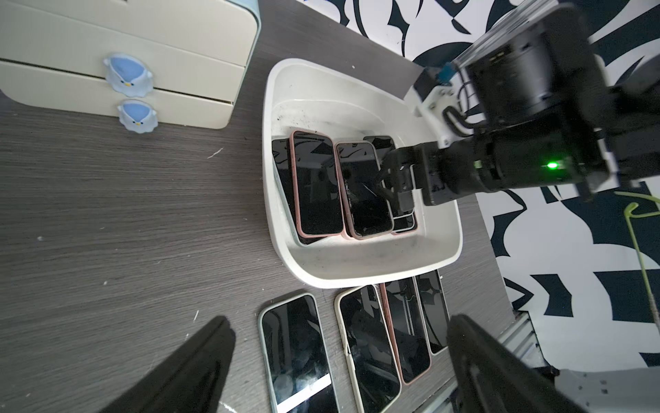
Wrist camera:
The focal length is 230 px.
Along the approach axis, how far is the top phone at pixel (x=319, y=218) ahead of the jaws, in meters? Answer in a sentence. Only counting the approach direction, the top phone at pixel (x=319, y=218) is forward of the fingertip plane by 0.215 meters.
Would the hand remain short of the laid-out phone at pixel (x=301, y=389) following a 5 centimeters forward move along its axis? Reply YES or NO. YES.
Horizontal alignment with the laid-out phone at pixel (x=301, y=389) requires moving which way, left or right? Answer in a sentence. The side of the gripper that the laid-out phone at pixel (x=301, y=389) is on is the left.
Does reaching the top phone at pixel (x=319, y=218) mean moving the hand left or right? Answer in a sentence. The top phone at pixel (x=319, y=218) lies to the gripper's left.
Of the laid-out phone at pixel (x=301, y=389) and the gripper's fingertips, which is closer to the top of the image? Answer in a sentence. The gripper's fingertips are closer to the top edge than the laid-out phone at pixel (x=301, y=389).
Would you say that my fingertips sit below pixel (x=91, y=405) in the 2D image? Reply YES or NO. NO.
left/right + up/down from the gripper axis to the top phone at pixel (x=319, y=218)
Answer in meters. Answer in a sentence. In the end effector's frame, pointing the fingers straight at the top phone at pixel (x=319, y=218) calls for a shift of 0.022 meters left and 0.080 meters down.
